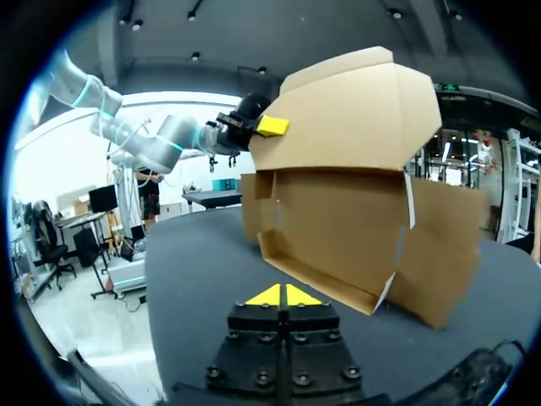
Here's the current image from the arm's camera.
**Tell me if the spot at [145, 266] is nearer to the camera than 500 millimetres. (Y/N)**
Y

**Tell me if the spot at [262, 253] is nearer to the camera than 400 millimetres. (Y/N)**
Y

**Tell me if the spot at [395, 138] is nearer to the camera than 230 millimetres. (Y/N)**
Y

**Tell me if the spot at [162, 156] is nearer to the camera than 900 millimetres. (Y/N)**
Y

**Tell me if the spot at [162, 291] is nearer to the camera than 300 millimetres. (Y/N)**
Y

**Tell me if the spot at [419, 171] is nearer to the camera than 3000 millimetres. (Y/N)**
Y

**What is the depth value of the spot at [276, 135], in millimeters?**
220

